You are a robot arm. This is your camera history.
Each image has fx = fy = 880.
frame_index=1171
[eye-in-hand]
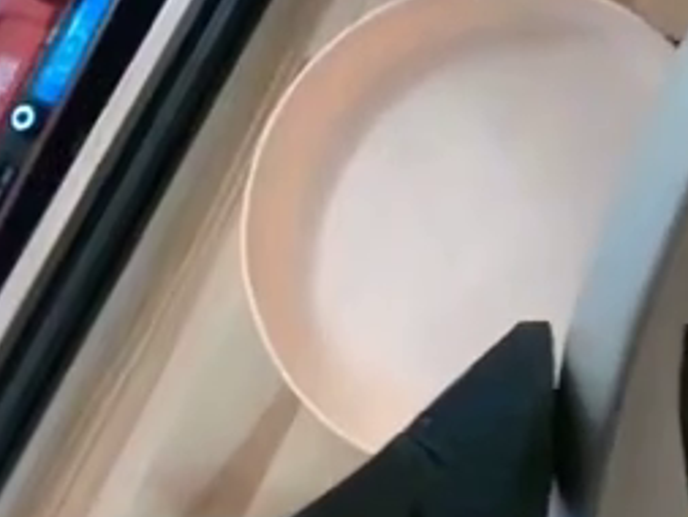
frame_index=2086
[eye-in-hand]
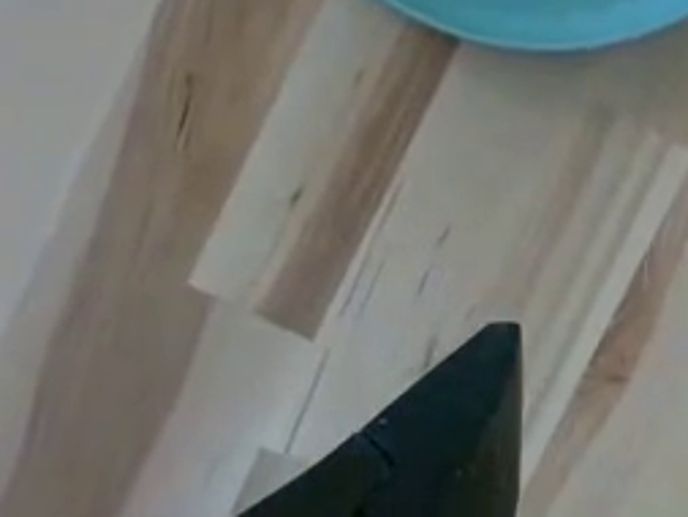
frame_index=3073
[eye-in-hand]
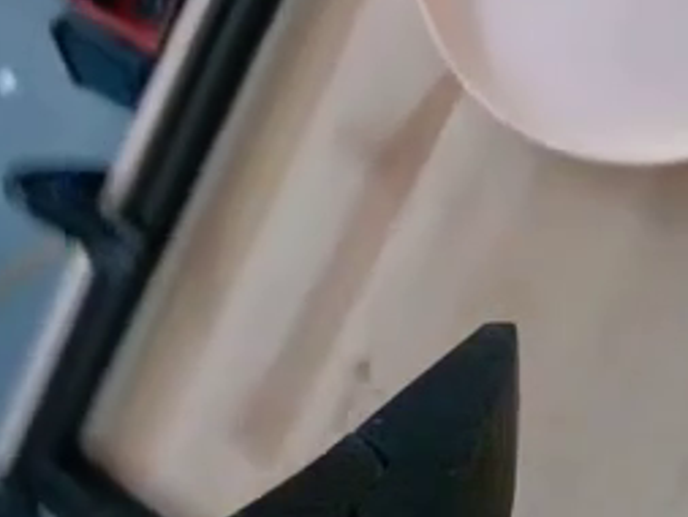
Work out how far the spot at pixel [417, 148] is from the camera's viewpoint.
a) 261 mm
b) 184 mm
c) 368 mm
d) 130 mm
c)
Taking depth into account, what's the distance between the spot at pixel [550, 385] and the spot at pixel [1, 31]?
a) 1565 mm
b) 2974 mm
a)
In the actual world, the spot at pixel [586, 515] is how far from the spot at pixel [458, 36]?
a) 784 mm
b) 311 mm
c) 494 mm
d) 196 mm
d)
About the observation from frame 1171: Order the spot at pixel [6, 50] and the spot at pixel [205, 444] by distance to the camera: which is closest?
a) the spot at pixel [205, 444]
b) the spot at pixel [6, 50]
a)
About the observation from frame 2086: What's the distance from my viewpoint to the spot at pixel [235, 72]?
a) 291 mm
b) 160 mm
a)
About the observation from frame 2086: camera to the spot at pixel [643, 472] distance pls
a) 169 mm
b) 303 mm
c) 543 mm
b)
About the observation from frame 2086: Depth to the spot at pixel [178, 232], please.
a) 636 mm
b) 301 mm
b)
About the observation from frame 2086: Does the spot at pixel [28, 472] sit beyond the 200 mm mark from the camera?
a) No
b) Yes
b)
